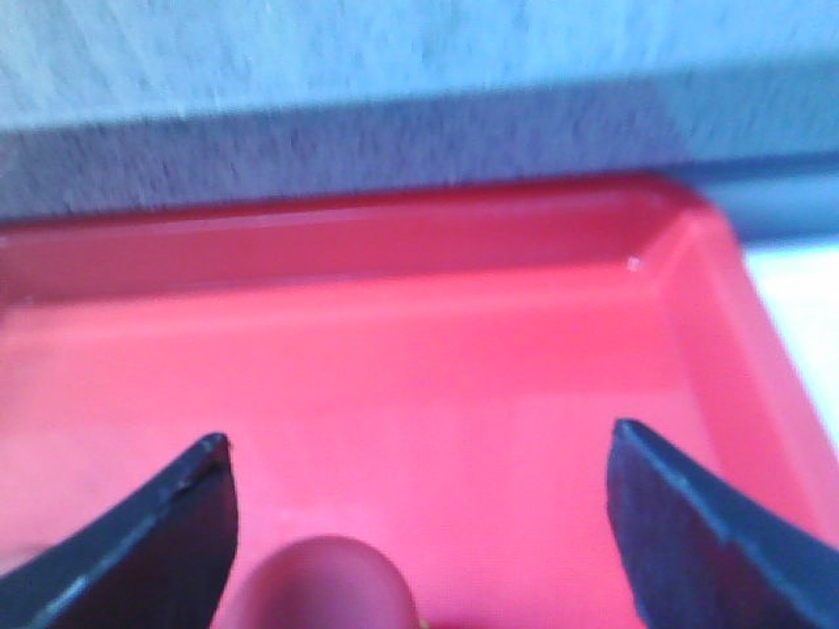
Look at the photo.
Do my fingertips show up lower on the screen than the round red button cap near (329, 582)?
No.
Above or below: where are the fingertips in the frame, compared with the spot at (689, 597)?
In the frame, the fingertips are above the spot at (689, 597).
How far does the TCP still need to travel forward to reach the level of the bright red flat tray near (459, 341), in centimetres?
Along the gripper's pointing direction, the bright red flat tray near (459, 341) lies ahead of the fingertips by 13.4 centimetres.
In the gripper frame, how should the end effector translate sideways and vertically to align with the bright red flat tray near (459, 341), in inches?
To center the bright red flat tray near (459, 341) on the tool axis, the gripper moves 0.5 inches to the right and 1.3 inches down.
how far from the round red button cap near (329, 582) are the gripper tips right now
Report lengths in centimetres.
The Euclidean distance from the gripper fingertips to the round red button cap near (329, 582) is 3.2 centimetres.
